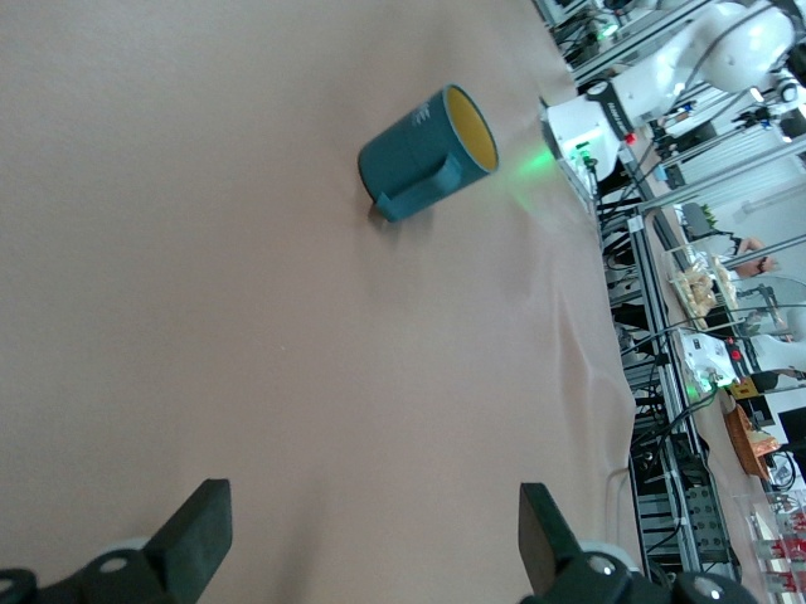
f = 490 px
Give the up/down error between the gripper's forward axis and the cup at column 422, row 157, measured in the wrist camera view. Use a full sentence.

From the hand camera's perspective, the cup at column 422, row 157 is offset from the gripper centerline by 15.9 cm up.

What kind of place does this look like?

A robotics lab or workshop

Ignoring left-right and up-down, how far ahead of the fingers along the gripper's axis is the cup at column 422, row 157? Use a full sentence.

Along where the gripper points, the separation between its tips and the cup at column 422, row 157 is 23.1 cm.

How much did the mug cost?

Can't tell from the photo.

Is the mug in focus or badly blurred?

The mug is reasonably sharp and easy to make out.

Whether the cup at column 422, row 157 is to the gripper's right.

Yes

